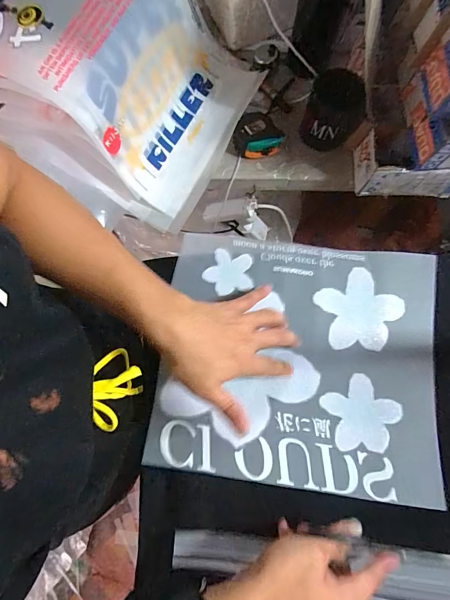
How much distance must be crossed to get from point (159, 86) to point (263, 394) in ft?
1.66

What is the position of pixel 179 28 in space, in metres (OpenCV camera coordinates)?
(-0.079, -0.464, 0.610)

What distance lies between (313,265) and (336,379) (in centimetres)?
14.3

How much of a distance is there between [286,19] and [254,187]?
0.32 metres

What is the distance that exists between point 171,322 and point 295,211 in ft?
3.13

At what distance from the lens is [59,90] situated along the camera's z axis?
0.44m

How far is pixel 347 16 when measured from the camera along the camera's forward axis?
0.61 m

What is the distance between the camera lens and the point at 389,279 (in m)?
0.46

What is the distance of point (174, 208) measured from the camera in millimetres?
603

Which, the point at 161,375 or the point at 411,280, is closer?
the point at 161,375

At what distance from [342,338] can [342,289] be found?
0.200 ft

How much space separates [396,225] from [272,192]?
38.4cm

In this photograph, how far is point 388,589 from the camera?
1.274 ft

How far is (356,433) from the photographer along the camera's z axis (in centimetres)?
40.9

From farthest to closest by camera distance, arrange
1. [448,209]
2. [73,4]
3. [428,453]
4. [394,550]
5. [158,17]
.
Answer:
1. [448,209]
2. [158,17]
3. [73,4]
4. [428,453]
5. [394,550]

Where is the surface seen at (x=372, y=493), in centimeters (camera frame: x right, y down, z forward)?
(15.4, 20.3, 38.4)

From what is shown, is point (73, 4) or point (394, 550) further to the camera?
point (73, 4)

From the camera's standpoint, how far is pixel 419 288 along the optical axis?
0.46 metres

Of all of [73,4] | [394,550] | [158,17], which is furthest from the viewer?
[158,17]

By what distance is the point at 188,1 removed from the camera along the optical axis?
60.6 centimetres

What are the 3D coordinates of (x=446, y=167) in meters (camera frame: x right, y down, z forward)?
(0.328, -0.198, 0.551)

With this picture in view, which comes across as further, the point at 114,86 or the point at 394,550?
the point at 114,86

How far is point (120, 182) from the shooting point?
1.853 ft
